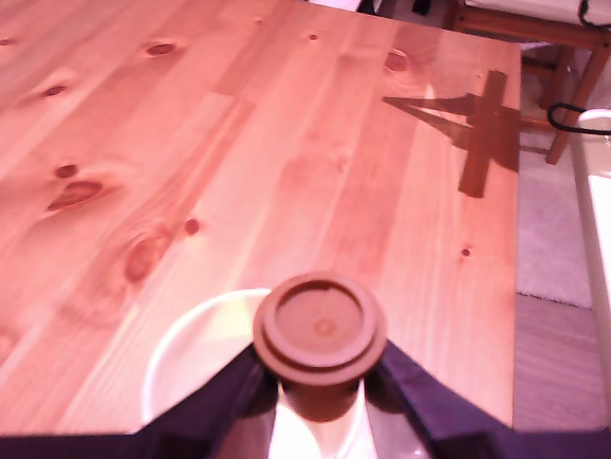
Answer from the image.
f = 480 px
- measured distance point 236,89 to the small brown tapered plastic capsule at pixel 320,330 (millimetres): 367
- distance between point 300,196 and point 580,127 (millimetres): 258
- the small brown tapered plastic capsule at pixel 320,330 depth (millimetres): 105
